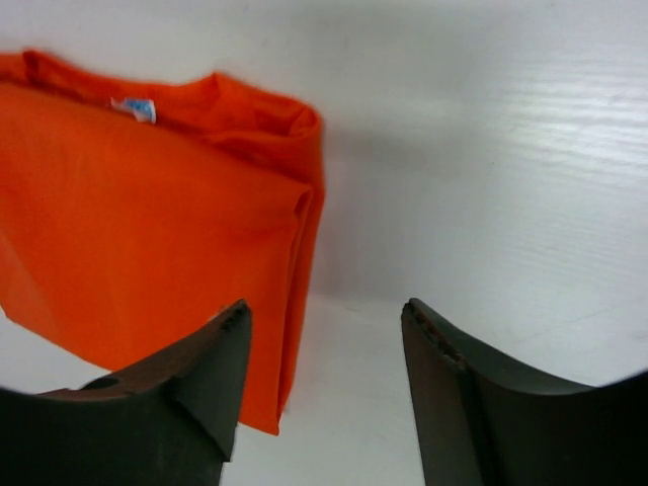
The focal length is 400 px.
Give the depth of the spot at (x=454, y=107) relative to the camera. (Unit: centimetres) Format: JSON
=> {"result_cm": 18.8}
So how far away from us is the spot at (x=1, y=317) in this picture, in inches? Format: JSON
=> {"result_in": 14.4}
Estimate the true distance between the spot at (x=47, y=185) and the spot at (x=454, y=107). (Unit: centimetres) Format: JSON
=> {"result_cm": 24.1}
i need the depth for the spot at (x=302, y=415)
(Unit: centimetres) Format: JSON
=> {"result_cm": 28.8}
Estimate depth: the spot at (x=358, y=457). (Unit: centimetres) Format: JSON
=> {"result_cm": 28.4}
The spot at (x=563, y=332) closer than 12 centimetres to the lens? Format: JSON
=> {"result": false}
